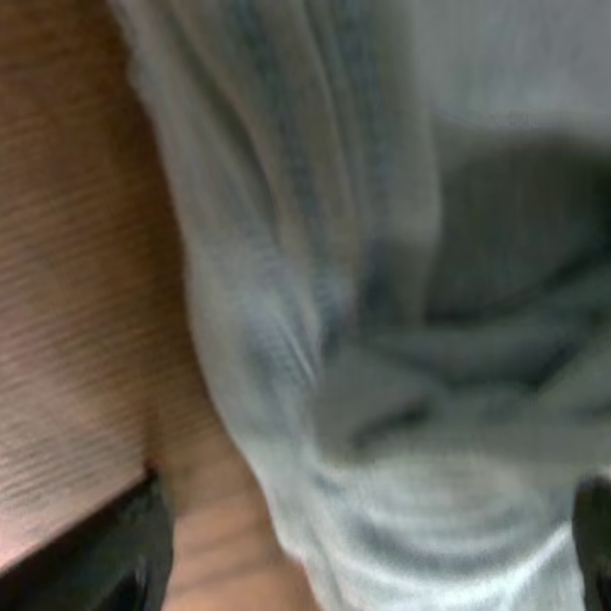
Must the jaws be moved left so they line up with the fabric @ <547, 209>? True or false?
False

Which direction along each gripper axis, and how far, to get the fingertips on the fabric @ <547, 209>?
1.0 inches to the right, 1.9 inches up, 0.3 inches forward

